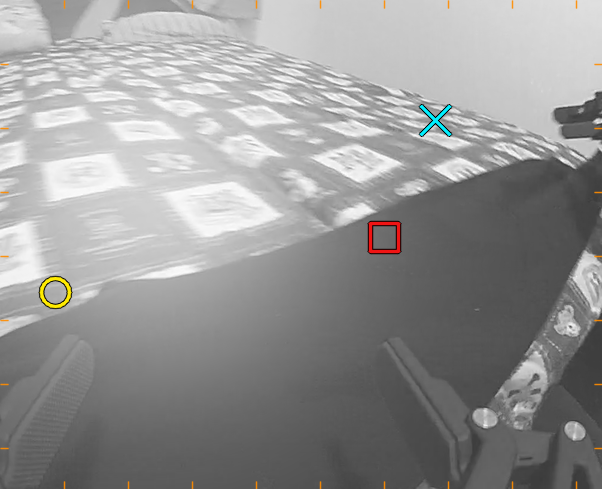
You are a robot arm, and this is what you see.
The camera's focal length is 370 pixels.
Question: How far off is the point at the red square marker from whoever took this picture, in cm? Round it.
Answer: 27

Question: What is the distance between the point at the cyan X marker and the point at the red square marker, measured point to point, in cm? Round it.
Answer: 53

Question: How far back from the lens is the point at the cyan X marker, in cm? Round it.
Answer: 69

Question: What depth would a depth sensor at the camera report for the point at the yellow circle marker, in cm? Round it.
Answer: 18

